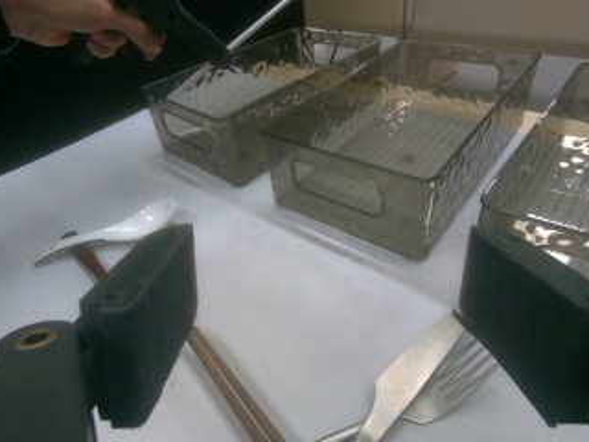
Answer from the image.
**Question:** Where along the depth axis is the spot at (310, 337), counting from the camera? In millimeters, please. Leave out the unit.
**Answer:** 266

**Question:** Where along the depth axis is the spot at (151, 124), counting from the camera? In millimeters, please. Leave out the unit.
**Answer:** 550

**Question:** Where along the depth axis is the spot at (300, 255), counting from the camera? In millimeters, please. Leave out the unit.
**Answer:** 327

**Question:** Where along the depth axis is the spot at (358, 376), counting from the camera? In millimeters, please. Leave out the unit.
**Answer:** 241

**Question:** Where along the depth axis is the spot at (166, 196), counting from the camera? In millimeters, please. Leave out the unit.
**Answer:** 415

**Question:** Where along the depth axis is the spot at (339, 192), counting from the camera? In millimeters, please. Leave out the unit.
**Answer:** 331

